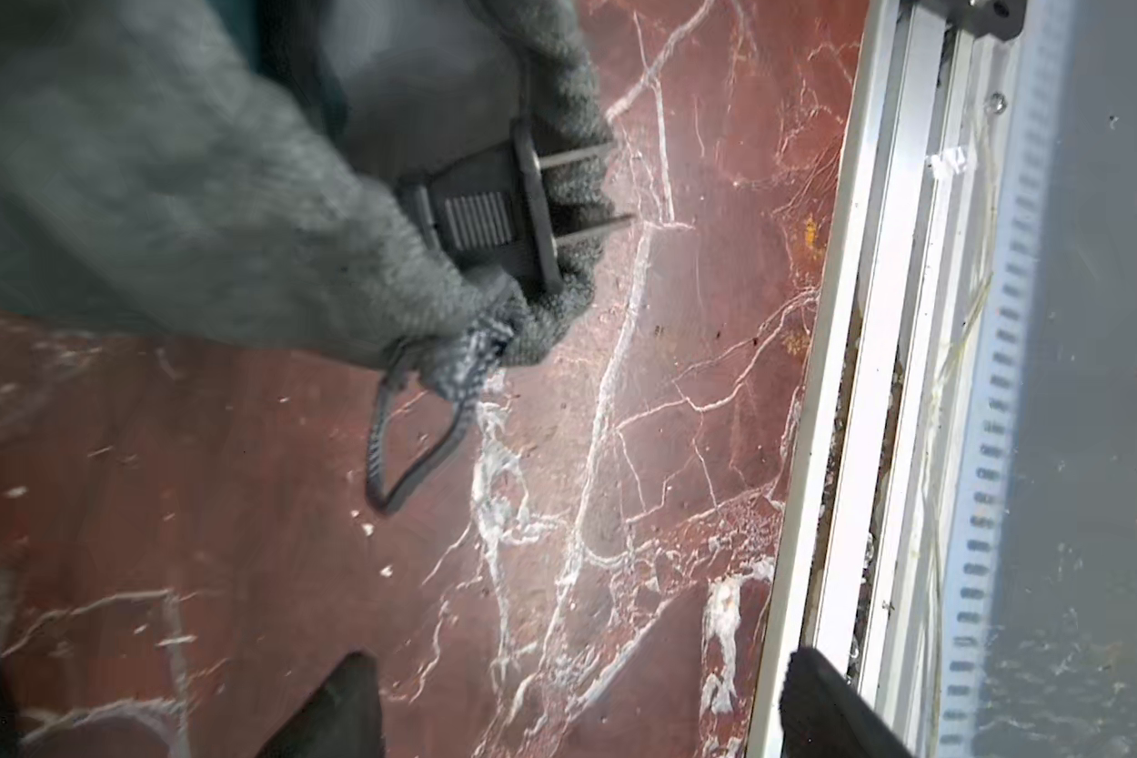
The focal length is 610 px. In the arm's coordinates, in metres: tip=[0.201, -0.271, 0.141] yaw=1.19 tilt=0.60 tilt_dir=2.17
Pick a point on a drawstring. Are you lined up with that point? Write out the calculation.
Drawstring: pixel (414, 447)
Spot straight below the gripper: (451, 491)
Offset right in the image ≈ -0.013 m
Offset up in the image ≈ 0.015 m
Image right, in the arm's axes = (cos(yaw), sin(yaw)) = (cos(1.19), sin(1.19)) = (0.372, 0.928)
Image up, in the arm's axes = (-sin(yaw), cos(yaw)) = (-0.928, 0.372)
Move = offset right · image right + offset up · image up = -0.013 · (0.372, 0.928) + 0.015 · (-0.928, 0.372) = (-0.019, -0.006) m
Goal = tip + move = (0.201, -0.271) + (-0.019, -0.006) = (0.182, -0.277) m
Distance to move = √((-0.019)² + (-0.006)²) = 0.01992 m
Lined up (within 0.02 m)? 0.01992 < 0.02, so yes
